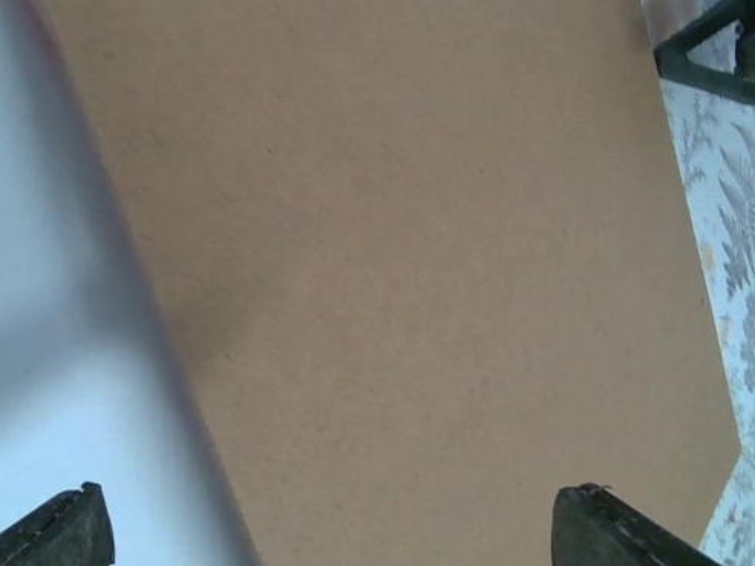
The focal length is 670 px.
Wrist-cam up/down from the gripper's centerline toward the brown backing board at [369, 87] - Up.
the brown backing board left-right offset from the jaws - Right: 0.012 m.
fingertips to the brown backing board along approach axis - 0.125 m.
